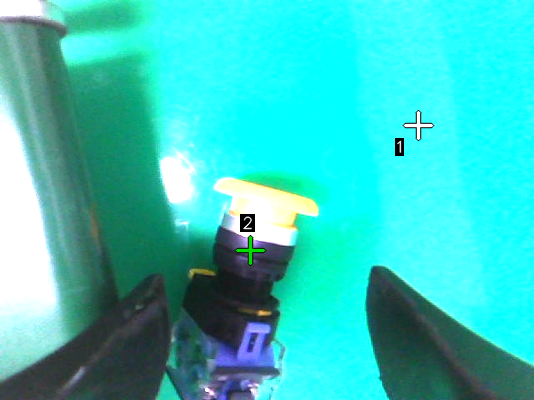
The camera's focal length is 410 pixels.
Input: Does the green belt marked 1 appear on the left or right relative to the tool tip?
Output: The green belt marked 1? right.
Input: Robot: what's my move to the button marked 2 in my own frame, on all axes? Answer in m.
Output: About 0.008m left, 0.004m up and 0.024m forward.
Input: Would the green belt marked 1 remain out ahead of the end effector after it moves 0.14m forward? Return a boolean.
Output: False
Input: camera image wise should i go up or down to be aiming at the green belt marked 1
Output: Up, in its own frame.
